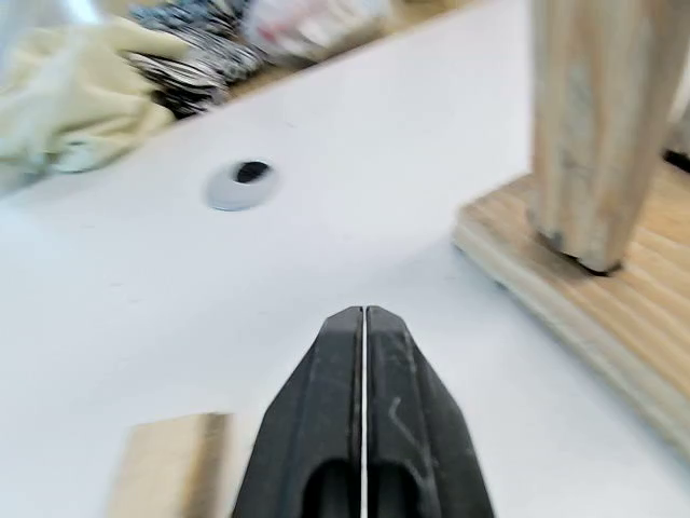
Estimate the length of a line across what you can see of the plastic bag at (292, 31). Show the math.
True size ~ 16.6 cm
Edges: (245, 31), (380, 31)
Size in pixels = 380 - 245 = 135 px
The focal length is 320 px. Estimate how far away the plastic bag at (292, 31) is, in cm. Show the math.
Distance from the camera = focal length * true size / size in pixels = 320 * 16.6 / 135 = 39.3 cm
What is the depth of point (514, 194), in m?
0.17
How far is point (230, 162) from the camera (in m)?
0.27
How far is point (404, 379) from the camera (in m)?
0.06
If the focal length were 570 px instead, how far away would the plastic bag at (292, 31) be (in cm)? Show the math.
Distance from the camera = focal length * true size / size in pixels = 570 * 16.6 / 135 = 70.1 cm
